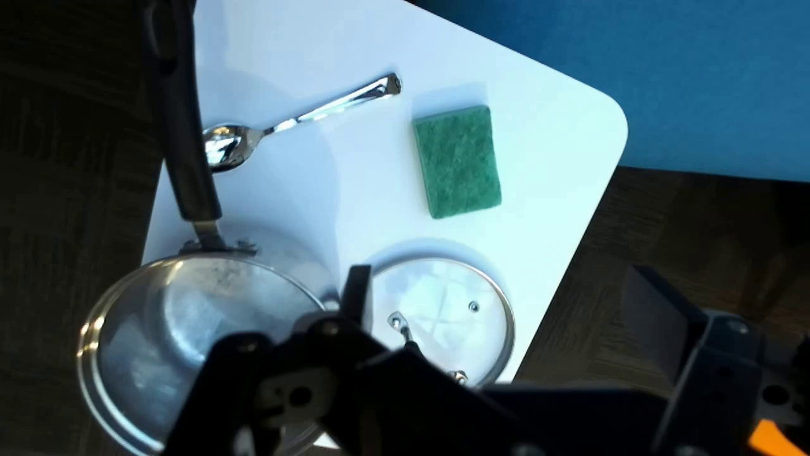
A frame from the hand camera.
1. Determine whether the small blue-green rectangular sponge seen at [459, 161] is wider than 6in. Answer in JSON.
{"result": false}
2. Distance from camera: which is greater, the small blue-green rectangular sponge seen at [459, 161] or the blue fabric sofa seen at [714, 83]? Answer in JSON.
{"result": "blue fabric sofa"}
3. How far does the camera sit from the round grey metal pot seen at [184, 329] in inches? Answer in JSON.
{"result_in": 15}
